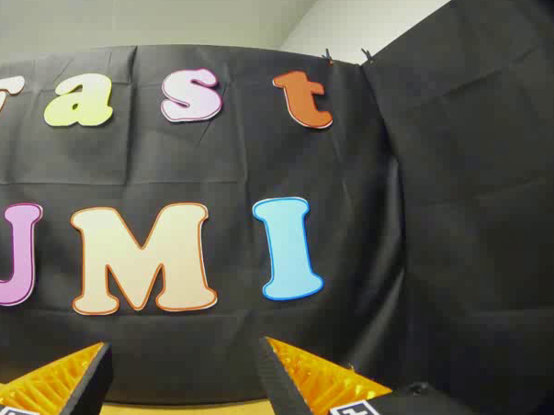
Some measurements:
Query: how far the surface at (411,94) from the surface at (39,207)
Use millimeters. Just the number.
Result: 1235
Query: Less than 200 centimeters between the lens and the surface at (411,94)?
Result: Yes
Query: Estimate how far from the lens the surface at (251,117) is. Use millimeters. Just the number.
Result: 832
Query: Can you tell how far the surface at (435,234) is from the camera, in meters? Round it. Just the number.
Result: 0.85
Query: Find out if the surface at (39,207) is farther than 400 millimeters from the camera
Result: Yes
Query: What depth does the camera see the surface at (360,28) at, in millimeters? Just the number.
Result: 1156
